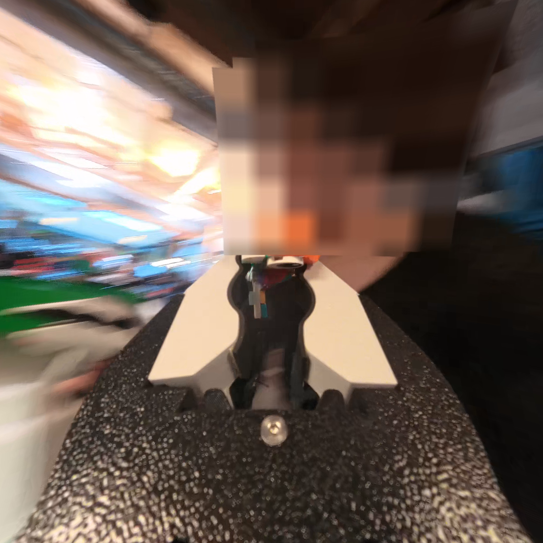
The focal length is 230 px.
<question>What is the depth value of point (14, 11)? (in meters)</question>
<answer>1.67 metres.</answer>
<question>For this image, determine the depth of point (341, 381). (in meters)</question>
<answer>0.06 metres.</answer>
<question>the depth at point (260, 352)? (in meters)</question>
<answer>0.37 metres.</answer>
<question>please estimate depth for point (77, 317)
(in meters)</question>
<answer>0.21 metres.</answer>
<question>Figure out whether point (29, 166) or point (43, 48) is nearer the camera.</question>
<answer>Point (43, 48).</answer>
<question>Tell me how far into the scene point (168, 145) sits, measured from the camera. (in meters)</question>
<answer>4.45 metres.</answer>
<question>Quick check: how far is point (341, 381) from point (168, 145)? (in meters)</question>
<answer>5.44 metres.</answer>
